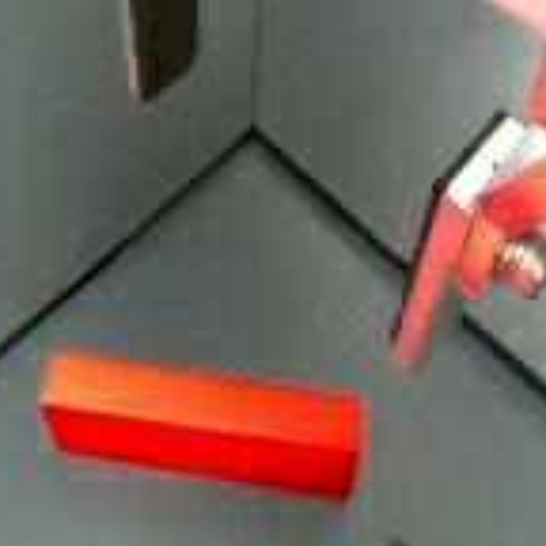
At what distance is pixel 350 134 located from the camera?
0.378 meters

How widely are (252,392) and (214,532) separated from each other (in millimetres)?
56

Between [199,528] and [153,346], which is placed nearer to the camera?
[199,528]

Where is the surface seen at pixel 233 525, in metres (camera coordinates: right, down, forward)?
(-0.019, 0.092, 0.284)

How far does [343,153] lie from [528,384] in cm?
14.9

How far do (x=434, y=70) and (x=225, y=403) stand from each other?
195mm

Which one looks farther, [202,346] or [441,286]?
[202,346]

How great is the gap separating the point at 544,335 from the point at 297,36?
0.675ft

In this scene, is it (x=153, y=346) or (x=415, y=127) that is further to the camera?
(x=415, y=127)

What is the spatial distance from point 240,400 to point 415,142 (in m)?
0.165

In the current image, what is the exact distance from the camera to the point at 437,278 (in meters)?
0.132

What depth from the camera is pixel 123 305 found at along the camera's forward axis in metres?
0.344

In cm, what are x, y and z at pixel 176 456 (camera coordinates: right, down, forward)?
(-4.7, 6.7, 28.6)

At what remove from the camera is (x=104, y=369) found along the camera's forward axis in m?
0.279

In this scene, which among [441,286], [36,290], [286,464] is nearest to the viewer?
[441,286]

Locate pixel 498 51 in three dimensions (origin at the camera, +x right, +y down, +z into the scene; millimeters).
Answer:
(125, -92, 340)

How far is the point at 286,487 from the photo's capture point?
29.2cm

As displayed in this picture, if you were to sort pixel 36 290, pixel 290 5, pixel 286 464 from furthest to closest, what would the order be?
pixel 290 5, pixel 36 290, pixel 286 464

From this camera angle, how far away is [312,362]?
0.332 meters

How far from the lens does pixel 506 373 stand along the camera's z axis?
1.099 ft

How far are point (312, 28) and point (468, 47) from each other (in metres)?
0.099

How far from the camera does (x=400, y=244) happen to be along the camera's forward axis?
0.360 m

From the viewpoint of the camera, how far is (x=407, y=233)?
1.176 ft
